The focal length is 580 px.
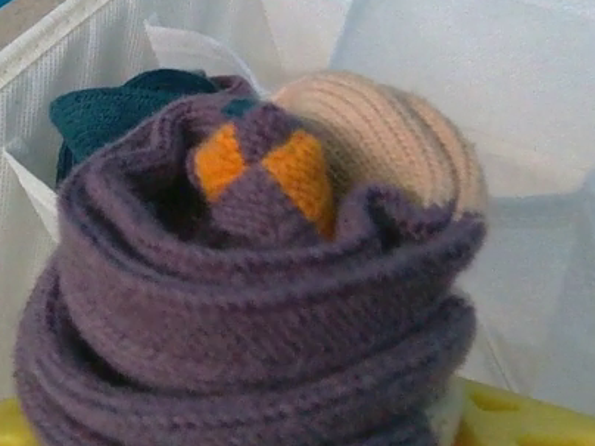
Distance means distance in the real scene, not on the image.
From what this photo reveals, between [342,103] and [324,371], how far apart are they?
1.33 inches

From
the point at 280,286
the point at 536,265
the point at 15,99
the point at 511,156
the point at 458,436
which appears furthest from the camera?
the point at 511,156

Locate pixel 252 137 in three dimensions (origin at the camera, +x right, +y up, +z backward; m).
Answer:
(-0.005, 0.010, -0.066)

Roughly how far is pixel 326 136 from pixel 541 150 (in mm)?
174

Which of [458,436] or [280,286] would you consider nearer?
[280,286]

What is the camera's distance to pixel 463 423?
7.7 centimetres

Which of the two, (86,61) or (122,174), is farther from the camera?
(86,61)

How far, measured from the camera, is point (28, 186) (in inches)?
6.89

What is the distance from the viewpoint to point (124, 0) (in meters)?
0.194

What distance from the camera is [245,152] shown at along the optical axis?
0.215 feet

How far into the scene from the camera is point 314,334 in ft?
0.181

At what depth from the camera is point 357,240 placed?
0.192ft

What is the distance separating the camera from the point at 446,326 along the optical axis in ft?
0.203

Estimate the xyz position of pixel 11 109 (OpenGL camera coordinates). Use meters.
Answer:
(-0.090, 0.035, -0.172)

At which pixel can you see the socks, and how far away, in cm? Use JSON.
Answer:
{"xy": [251, 334], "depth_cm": 5.4}

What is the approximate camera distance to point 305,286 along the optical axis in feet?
0.178

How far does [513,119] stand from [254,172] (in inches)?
7.03

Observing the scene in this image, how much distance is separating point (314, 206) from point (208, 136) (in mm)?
15
